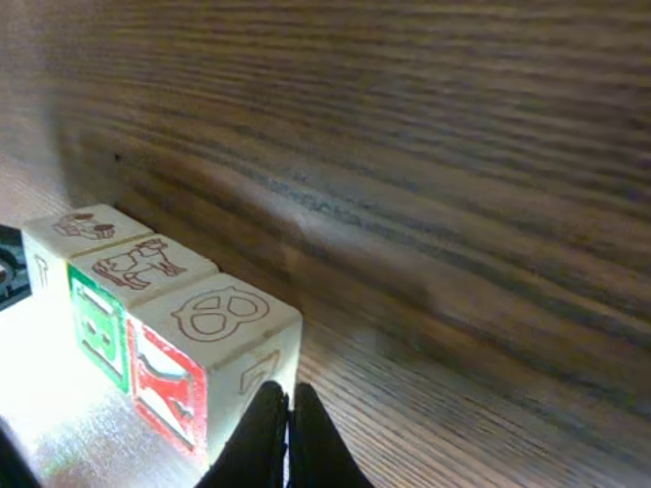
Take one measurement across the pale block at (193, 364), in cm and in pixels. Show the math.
Actual size ≈ 4.5 cm
Opposite edges: (139, 413), (271, 295)
Size in pixels = √((271 − 139)² + (413 − 295)²) = 177 px
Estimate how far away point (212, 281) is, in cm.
11.7
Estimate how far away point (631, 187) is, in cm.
6.1
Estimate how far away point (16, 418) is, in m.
0.356
